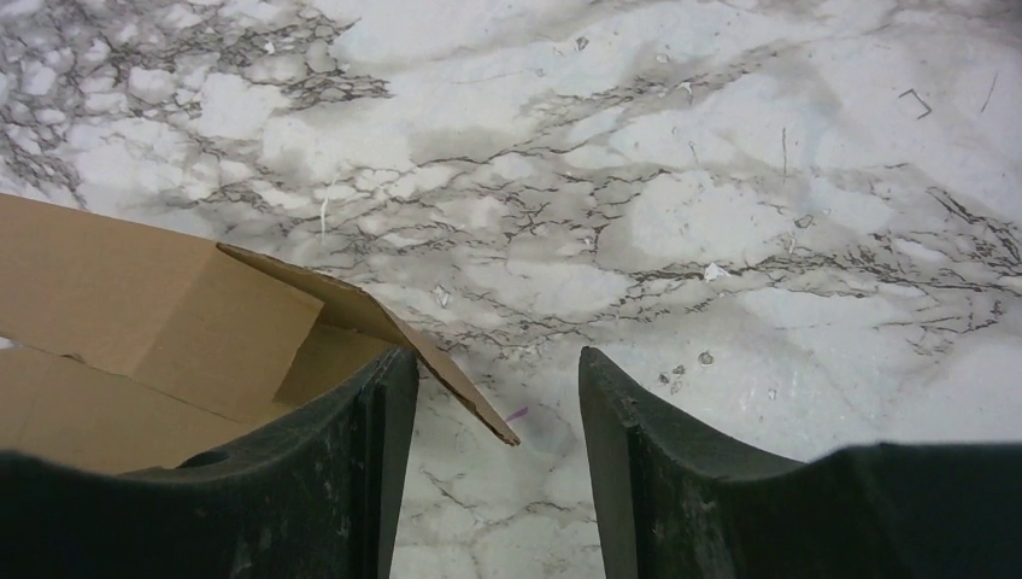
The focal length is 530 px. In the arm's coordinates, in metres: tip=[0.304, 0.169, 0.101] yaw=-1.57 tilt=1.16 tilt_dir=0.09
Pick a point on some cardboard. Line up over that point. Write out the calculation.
Cardboard: at (186, 337)
Where the gripper would land: (544, 388)
Gap right in the image ~ -0.094 m
Gap up in the image ~ 0.009 m
Image right, in the arm's axes = (cos(yaw), sin(yaw)) = (cos(-1.57), sin(-1.57)) = (0.001, -1.000)
Image up, in the arm's axes = (-sin(yaw), cos(yaw)) = (1.000, 0.001)
Move = gap right * image right + gap up * image up = -0.094 * (0.001, -1.000) + 0.009 * (1.000, 0.001) = (0.009, 0.094) m
Target = tip + move = (0.304, 0.169) + (0.009, 0.094) = (0.313, 0.263) m
Length of the move = sqrt(0.009**2 + 0.094**2) = 0.094 m
Lined up before the move (within 0.02 m)? 0.094 >= 0.02, so no
